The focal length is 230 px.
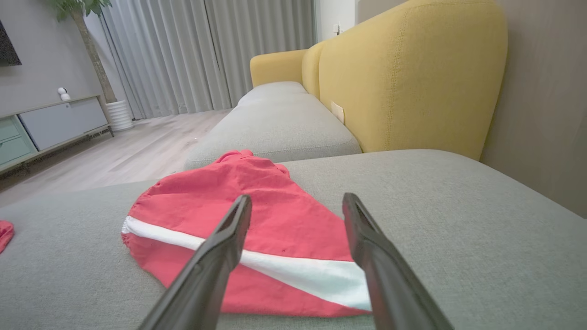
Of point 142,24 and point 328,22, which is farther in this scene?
point 142,24

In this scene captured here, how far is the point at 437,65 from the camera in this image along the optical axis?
0.505 meters

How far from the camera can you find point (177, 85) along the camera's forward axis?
137.21 inches

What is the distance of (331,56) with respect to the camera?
1102mm

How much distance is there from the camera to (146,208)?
25.6 cm

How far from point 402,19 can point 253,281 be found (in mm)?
615

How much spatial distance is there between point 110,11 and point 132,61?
65.6 centimetres

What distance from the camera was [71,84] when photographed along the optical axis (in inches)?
99.73

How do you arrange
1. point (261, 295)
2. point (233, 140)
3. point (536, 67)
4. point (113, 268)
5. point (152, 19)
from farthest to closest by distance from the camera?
point (152, 19) > point (233, 140) > point (536, 67) > point (113, 268) > point (261, 295)

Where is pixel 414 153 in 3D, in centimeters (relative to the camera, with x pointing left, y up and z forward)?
(-25.0, 6.2, 46.5)

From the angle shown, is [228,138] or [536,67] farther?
[228,138]

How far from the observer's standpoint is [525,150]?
20.45 inches

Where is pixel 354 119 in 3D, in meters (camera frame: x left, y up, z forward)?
(-0.213, 0.224, 0.794)

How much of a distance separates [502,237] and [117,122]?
374.3cm

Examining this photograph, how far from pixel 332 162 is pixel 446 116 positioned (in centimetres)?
35.3

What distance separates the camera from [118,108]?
2.840 m

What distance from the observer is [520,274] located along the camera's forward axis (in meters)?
0.195

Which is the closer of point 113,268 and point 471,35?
point 113,268

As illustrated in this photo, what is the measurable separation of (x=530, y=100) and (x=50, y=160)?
11.085 feet

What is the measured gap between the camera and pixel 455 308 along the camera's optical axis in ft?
0.582

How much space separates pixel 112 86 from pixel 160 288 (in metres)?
4.051

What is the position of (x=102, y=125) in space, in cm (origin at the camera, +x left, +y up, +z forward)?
(221.3, 66.5, 253.8)

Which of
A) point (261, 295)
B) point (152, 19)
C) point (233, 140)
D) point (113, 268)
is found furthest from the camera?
point (152, 19)
